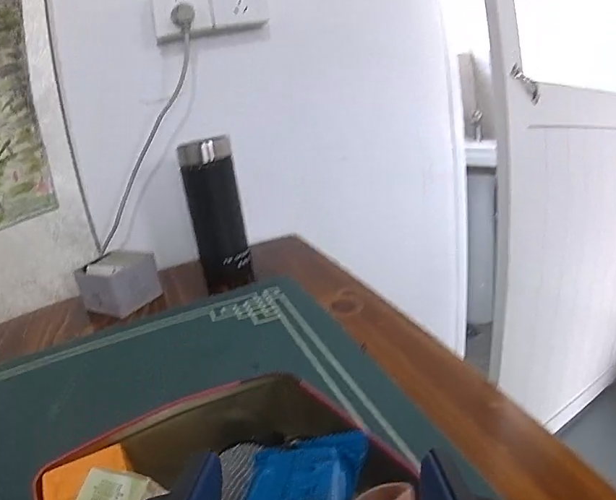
From the camera's viewpoint, is the spot at pixel (399, 108) closer in than the spot at pixel (300, 489)?
[a] No
[b] Yes
-> a
How far is the spot at pixel (73, 493) from me, looking through this camera?
[a] 18.3 centimeters
[b] 29.8 centimeters
-> a
What's the z-distance of the spot at pixel (351, 314) from the camera?
[a] 29.8 centimeters
[b] 45.0 centimeters
-> b
The spot at pixel (290, 70) and the spot at pixel (300, 489): distance?
[a] 123.8 centimeters
[b] 65.4 centimeters
-> b
distance camera the spot at pixel (290, 70)
[a] 124.6 centimeters
[b] 68.1 centimeters
[c] 228.0 centimeters
-> b
